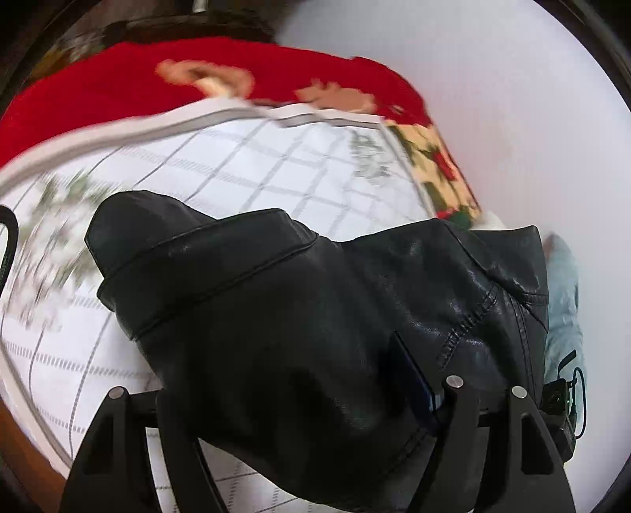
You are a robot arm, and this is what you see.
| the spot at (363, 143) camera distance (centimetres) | 45.0 |
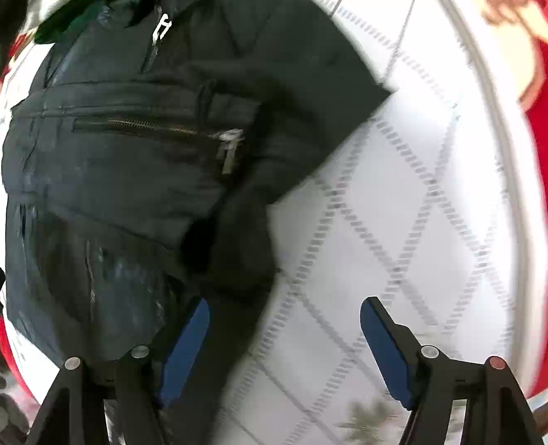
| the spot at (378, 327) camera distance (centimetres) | 8.8 |
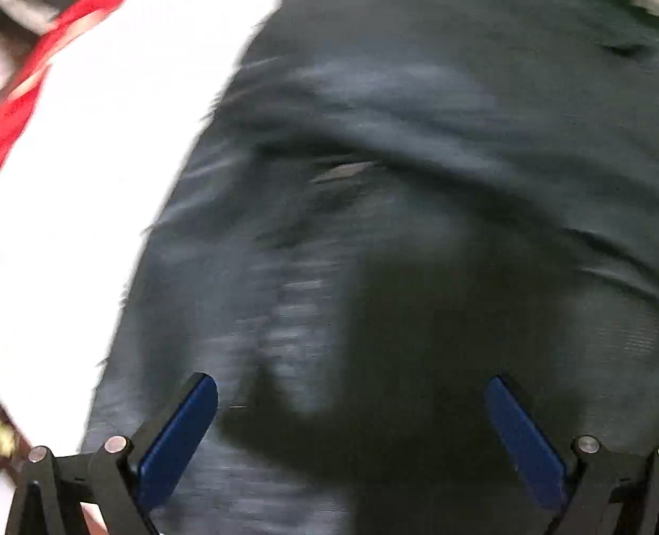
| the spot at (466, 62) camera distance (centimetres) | 13.8 |
